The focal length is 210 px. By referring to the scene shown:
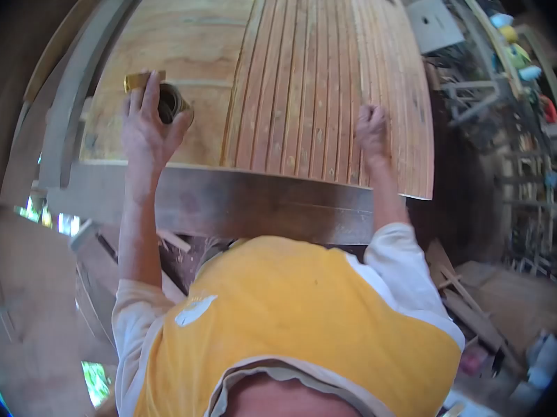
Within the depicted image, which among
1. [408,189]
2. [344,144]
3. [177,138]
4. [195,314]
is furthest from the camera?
[408,189]

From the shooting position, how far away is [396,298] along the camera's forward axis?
203 millimetres

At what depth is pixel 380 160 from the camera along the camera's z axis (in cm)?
42.4

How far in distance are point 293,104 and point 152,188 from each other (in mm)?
349

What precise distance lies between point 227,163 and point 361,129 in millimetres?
300

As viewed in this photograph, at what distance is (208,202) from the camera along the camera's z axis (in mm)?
499

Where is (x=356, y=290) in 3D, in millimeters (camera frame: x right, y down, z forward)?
(88, 92, 217)

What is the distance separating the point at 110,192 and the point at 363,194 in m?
0.730

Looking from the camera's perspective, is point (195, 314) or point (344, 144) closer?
point (195, 314)

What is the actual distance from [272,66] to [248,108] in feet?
0.433

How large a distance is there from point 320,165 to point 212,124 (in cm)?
25.4

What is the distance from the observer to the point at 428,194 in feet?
1.759

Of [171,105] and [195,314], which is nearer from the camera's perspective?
[195,314]

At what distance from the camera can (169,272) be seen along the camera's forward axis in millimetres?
1185

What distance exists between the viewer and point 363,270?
252mm

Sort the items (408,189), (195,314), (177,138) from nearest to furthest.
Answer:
(195,314), (177,138), (408,189)

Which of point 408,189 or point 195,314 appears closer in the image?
point 195,314

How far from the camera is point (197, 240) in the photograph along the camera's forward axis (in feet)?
4.200

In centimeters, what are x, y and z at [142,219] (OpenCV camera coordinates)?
(-20.8, 1.7, 27.9)

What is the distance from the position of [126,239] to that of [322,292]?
0.975ft

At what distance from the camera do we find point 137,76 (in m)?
0.207

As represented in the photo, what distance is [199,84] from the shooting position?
0.401m

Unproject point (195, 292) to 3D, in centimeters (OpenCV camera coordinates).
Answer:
(-11.7, 12.1, 27.4)
